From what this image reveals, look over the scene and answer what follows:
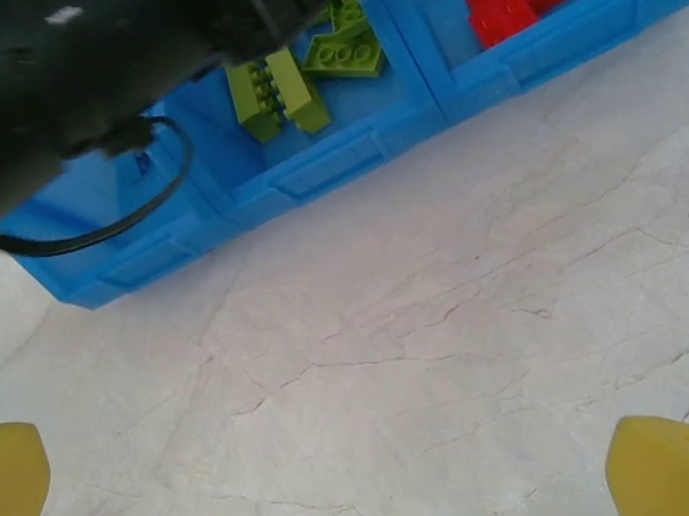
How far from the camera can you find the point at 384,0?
0.285 meters

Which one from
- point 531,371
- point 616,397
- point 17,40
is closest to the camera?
point 17,40

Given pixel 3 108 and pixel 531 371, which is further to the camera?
pixel 531 371

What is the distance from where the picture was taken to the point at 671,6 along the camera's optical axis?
0.980 ft

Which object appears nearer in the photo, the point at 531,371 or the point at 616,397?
the point at 616,397

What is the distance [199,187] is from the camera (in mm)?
351

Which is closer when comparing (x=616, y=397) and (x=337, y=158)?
(x=616, y=397)

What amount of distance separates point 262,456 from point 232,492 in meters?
0.031

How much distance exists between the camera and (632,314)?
0.293m

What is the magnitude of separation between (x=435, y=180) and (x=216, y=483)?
242mm

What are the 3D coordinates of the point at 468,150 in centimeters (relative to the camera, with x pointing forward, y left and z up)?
(36.1, -7.8, 6.9)

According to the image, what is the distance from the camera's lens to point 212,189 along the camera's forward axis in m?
0.352

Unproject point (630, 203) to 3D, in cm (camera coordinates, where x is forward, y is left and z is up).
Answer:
(30.9, -15.3, 2.9)

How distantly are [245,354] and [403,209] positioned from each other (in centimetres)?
14.6

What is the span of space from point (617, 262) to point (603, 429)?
0.085 m

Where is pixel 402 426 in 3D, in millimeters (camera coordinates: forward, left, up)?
(327, -32, -95)

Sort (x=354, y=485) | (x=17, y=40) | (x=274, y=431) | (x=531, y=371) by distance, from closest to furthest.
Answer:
(x=17, y=40), (x=531, y=371), (x=354, y=485), (x=274, y=431)

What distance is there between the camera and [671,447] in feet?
0.266

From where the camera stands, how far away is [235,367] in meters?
0.389

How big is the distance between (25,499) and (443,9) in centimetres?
39.7

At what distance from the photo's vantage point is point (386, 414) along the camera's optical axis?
0.332 meters

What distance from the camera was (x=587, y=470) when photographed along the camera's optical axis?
0.921 feet

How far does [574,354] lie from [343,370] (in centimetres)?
13.3
